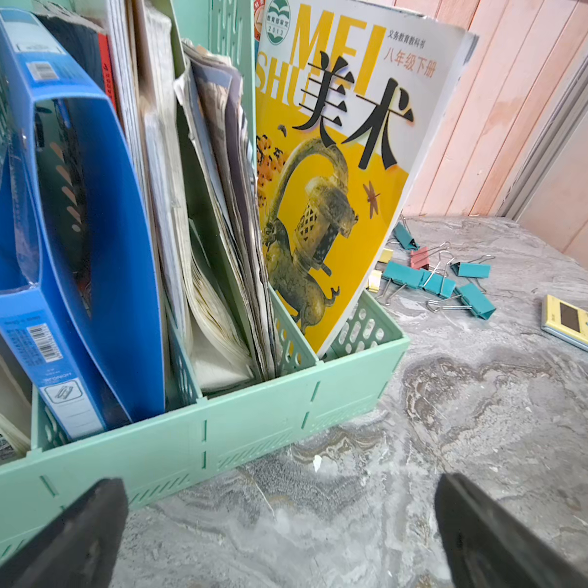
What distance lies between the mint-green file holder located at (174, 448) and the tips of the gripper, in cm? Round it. Approx. 12 cm
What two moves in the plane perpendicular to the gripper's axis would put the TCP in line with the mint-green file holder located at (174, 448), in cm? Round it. 6 cm to the left, then 7 cm down
